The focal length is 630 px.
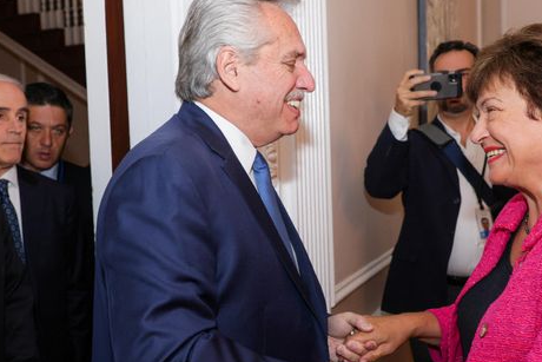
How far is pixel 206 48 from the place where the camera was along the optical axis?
1319mm

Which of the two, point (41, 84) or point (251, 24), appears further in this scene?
point (41, 84)

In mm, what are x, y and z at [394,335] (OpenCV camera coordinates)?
(328, 411, 1667)

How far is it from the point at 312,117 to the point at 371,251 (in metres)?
0.97

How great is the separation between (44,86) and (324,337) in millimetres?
2318

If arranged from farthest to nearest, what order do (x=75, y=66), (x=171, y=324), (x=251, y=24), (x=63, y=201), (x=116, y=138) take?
(x=75, y=66) → (x=63, y=201) → (x=116, y=138) → (x=251, y=24) → (x=171, y=324)

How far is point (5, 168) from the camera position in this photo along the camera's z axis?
2403 millimetres

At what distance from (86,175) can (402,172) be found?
167cm

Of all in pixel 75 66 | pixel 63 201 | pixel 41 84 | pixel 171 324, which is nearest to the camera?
pixel 171 324

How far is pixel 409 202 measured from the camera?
2.66 meters

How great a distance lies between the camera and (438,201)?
2.58 m

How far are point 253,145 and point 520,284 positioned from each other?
63 cm

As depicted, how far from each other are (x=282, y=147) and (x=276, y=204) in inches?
21.3

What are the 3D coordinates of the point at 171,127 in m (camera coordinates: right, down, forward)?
(-0.20, -0.11, 1.28)

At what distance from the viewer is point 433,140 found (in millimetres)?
2650

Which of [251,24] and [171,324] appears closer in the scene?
[171,324]

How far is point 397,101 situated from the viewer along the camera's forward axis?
248 centimetres

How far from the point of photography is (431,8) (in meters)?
3.74

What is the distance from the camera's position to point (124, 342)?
110 cm

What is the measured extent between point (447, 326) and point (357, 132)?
1.18 meters

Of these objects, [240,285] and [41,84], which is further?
[41,84]

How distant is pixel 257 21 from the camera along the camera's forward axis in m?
1.32

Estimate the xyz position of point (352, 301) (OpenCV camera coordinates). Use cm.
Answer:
(34, 50, 263)
